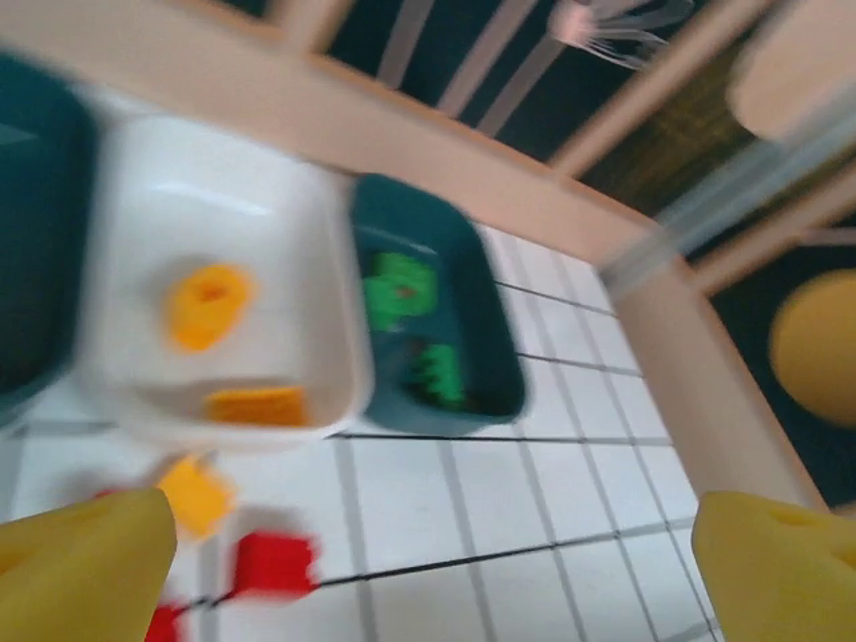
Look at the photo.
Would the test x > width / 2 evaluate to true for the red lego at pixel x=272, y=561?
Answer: no
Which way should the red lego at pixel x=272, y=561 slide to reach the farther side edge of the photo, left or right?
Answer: right
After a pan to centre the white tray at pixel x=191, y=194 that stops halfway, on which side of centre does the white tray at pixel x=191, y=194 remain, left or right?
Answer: left
